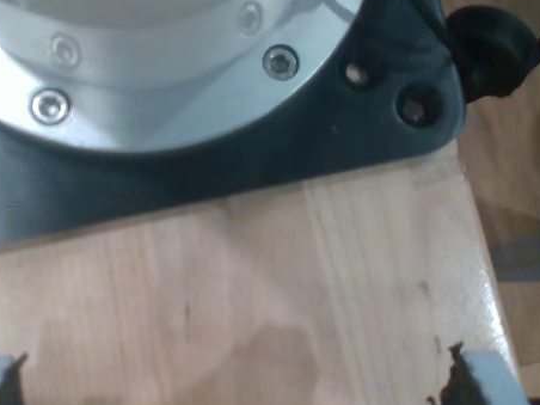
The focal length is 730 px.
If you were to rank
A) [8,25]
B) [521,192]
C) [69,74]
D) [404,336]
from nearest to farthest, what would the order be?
1. [8,25]
2. [69,74]
3. [404,336]
4. [521,192]

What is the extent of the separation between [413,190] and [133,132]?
0.072 metres

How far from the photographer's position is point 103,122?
0.163 m

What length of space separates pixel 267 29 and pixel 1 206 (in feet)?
0.243

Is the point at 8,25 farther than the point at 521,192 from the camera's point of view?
No

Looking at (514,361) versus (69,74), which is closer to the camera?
(69,74)

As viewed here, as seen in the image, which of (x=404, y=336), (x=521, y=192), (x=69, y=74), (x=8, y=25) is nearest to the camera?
(x=8, y=25)

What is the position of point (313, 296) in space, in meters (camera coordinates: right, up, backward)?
(0.011, -0.023, -0.180)

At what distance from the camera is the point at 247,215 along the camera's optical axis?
0.181m

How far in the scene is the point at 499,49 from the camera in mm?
183

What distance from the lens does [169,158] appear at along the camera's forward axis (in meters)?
0.174

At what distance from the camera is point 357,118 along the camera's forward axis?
0.593 feet

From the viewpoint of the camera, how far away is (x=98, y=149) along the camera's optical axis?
16.3 cm

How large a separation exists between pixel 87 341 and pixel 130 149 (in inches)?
1.85

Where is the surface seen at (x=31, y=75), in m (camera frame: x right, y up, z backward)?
(-0.053, 0.028, -0.161)

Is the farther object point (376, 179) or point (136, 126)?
point (376, 179)

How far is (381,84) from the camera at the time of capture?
0.600 ft

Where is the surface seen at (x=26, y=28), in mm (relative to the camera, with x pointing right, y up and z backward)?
(-47, 34, -139)

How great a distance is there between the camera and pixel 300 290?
0.591 feet

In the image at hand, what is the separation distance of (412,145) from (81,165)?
0.081 meters

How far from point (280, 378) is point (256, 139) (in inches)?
2.28

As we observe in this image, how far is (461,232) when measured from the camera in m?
0.186
